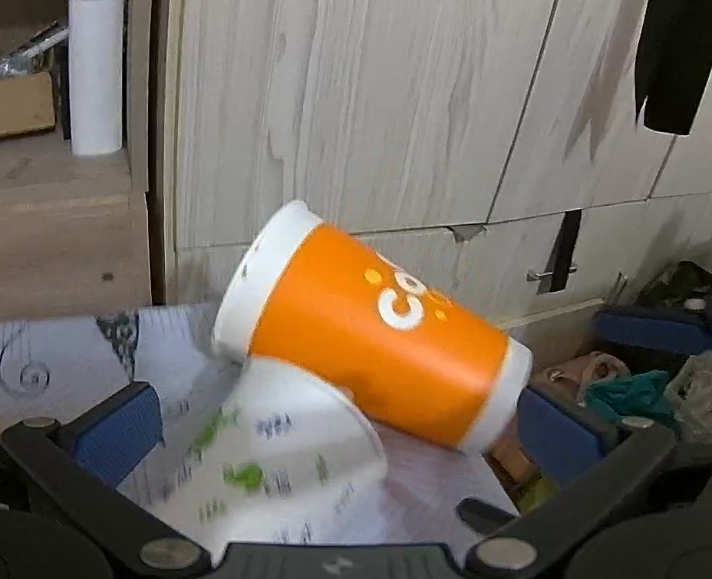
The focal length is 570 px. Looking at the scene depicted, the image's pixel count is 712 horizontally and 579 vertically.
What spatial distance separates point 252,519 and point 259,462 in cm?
2.0

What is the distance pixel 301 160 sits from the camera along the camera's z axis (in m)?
0.546

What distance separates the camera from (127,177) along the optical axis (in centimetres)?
56.1

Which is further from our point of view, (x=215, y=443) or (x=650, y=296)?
(x=650, y=296)

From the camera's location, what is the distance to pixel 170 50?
0.435m

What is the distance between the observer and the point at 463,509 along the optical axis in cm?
25.3

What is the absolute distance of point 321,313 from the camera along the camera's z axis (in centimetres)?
24.6

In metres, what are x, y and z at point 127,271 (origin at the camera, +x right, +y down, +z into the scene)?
(-0.246, -0.017, 0.584)

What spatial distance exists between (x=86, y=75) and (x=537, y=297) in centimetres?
72.7

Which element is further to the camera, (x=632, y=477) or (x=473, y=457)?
(x=473, y=457)

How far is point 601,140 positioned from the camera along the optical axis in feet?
2.344

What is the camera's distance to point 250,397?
0.205 m

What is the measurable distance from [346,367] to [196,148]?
0.325 metres

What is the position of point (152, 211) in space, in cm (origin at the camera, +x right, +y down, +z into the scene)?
(-21.7, -8.2, 58.0)

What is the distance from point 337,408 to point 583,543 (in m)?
0.144

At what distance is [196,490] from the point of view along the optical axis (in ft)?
0.591

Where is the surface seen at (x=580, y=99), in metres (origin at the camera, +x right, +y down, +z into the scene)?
(0.280, -0.230, 0.641)

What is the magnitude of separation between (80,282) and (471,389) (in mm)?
476

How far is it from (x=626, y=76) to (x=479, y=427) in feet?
1.954

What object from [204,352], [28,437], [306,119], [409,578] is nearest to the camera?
[409,578]

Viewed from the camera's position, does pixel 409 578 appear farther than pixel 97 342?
No

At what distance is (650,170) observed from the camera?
827mm

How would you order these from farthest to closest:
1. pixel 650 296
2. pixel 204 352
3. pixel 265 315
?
pixel 650 296, pixel 204 352, pixel 265 315
